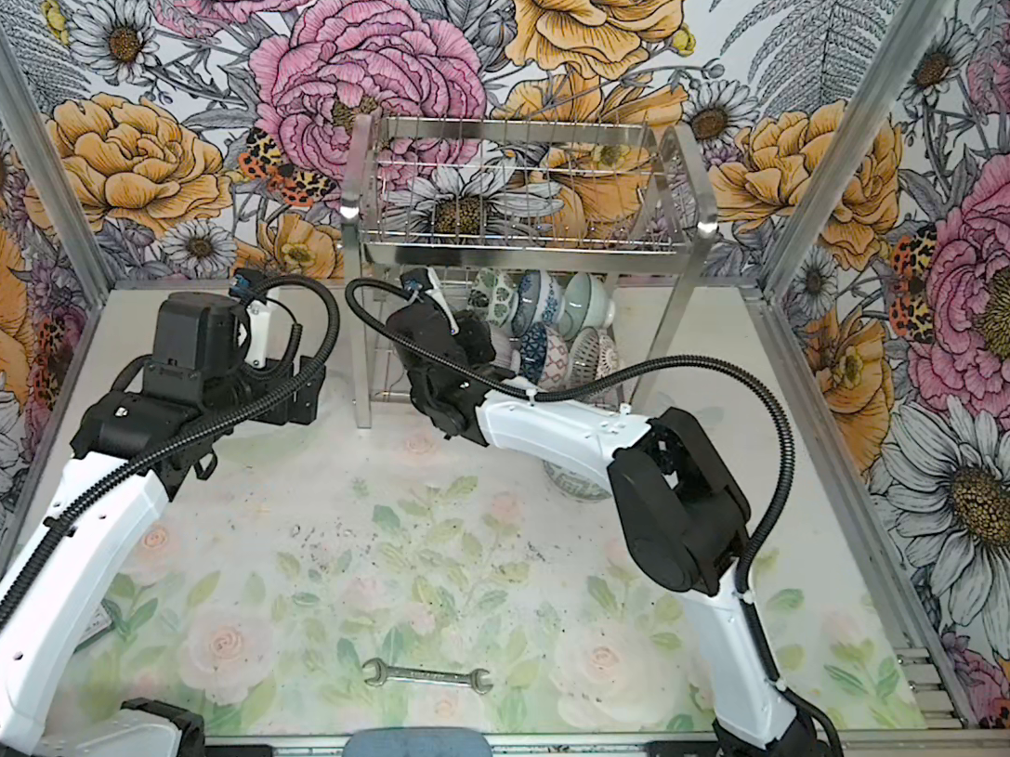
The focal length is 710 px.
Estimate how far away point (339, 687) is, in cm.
81.3
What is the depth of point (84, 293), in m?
1.210
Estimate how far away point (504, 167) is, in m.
1.089
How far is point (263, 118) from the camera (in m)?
1.020
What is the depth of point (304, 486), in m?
0.985
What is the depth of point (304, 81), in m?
0.979
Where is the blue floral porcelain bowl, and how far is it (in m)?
(551, 293), 1.053 m
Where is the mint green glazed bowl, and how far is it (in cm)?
(586, 302), 105.2 cm
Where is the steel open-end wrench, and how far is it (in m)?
(384, 671), 0.822 m
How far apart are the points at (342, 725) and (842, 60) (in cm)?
107.6
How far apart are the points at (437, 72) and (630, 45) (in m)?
0.263
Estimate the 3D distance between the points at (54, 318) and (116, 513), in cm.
74.6
